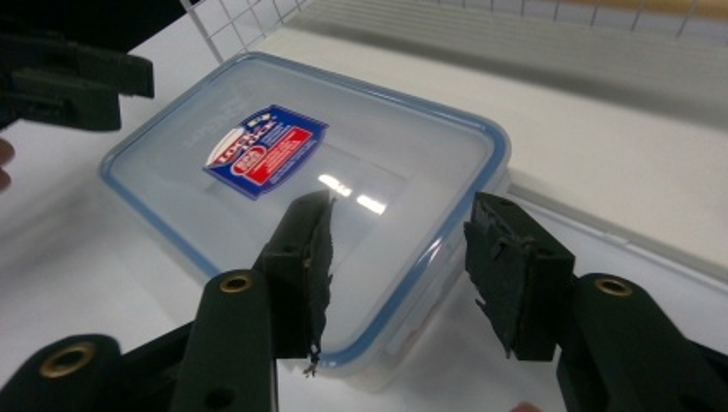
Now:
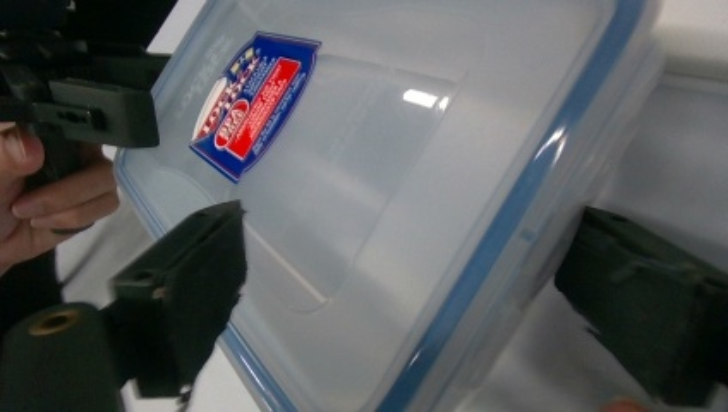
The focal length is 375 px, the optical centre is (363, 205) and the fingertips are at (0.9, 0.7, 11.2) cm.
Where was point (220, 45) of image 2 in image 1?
[235, 104]
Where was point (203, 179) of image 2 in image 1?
[218, 194]
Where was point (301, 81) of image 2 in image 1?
[313, 145]
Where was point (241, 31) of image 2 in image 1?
[257, 100]
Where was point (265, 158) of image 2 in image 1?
[281, 187]
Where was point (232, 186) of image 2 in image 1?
[250, 202]
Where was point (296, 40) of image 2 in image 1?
[307, 118]
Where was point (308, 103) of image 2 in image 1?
[315, 161]
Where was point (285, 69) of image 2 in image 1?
[299, 135]
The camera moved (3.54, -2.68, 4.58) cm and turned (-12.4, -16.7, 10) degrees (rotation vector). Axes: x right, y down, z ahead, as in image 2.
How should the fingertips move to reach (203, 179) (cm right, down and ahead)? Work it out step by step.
Match in image 1: (218, 194)
Lens distortion: small
Without the rotation = (218, 194) rotated by (12.4, 16.7, -10) degrees = (325, 130)
Parallax in x = 325 − 203 = 122 px
Pixels from centre = 325 − 363 = -38 px
Depth = (focal length × move right − pixels from centre × move ahead) ÷ parallax = (375 × 3.54 − (-38) × 4.58) ÷ 122 = (1327.5 − (-174.04)) ÷ 122 = 1501.54 ÷ 122 = 12.3 cm
Right of the camera = (x − centre x) × depth ÷ focal length = (203 − 363) × 12.3 ÷ 375 = -5.2 cm
Down from the camera = (y − centre y) × depth ÷ focal length = (179 − 205) × 12.3 ÷ 375 = -0.9 cm
Offset = (right, down, depth) − fingertips = (-5.2, -0.9, 12.3) − (0.9, 0.7, 11.2) = (-6.1, -1.6, 1.1) cm
Between the fingers? no
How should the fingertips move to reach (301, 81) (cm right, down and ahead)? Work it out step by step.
Match in image 1: (313, 145)
Lens distortion: small
Without the rotation = (313, 145) rotated by (12.4, 16.7, -10) degrees = (405, 58)
Parallax in x = 405 − 301 = 104 px
Pixels from centre = 405 − 363 = 42 px
Depth = (focal length × move right − pixels from centre × move ahead) ÷ parallax = (375 × 3.54 − 42 × 4.58) ÷ 104 = (1327.5 − 192.36) ÷ 104 = 1135.14 ÷ 104 = 10.9 cm
Right of the camera = (x − centre x) × depth ÷ focal length = (301 − 363) × 10.9 ÷ 375 = -1.8 cm
Down from the camera = (y − centre y) × depth ÷ focal length = (81 − 205) × 10.9 ÷ 375 = -3.6 cm
Offset = (right, down, depth) − fingertips = (-1.8, -3.6, 10.9) − (0.9, 0.7, 11.2) = (-2.7, -4.3, -0.3) cm
Between the fingers? no
